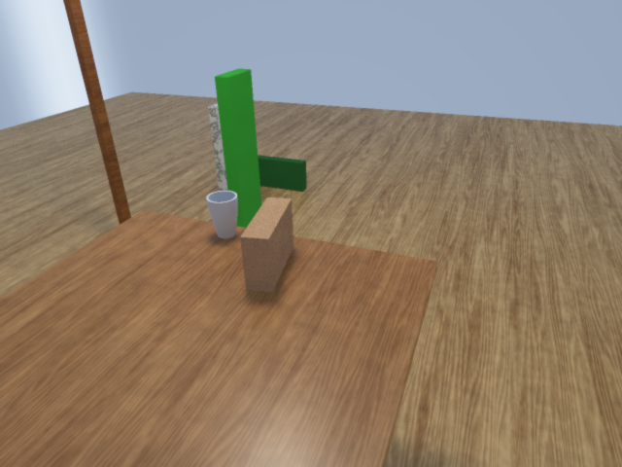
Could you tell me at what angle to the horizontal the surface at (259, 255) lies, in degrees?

90

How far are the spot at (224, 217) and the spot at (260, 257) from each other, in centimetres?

29.0

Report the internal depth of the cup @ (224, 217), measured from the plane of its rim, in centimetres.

12.2

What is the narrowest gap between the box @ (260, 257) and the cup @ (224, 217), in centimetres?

11.0

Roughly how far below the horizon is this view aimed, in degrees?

29

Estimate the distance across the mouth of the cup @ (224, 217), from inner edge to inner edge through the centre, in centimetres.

7.9

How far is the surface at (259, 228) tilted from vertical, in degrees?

90

